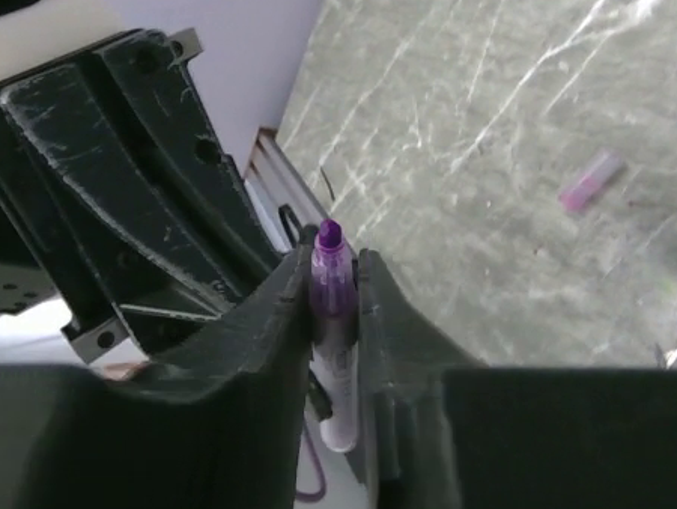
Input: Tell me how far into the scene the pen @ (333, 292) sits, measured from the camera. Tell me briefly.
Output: Around 123 mm.
